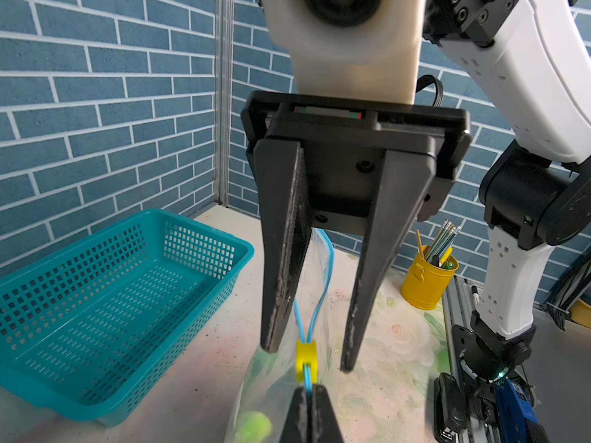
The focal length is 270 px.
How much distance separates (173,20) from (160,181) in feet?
1.059

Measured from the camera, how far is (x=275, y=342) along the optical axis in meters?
0.097

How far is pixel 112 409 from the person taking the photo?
283mm

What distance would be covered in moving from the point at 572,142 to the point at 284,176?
0.286 m

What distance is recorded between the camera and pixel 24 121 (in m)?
0.420

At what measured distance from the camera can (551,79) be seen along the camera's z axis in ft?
0.648

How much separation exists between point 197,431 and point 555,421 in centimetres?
61.2

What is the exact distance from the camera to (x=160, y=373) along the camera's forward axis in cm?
40.1

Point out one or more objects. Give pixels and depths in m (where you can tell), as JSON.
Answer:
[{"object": "yellow slider", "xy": [305, 359]}, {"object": "teal perforated basket", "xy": [96, 294], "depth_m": 0.513}]

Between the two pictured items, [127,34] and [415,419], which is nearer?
[415,419]

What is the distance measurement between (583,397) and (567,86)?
2.083 ft

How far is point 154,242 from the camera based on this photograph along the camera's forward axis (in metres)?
0.610

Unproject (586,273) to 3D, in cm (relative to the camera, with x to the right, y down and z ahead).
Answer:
(71.2, 11.8, 63.2)

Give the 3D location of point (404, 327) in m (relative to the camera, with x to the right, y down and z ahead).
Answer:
(0.240, 0.220, 0.583)

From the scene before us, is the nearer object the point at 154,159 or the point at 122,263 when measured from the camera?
the point at 122,263

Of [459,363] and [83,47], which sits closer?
[83,47]

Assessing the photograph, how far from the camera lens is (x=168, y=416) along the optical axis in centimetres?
37.6

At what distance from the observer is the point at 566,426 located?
44.6 cm
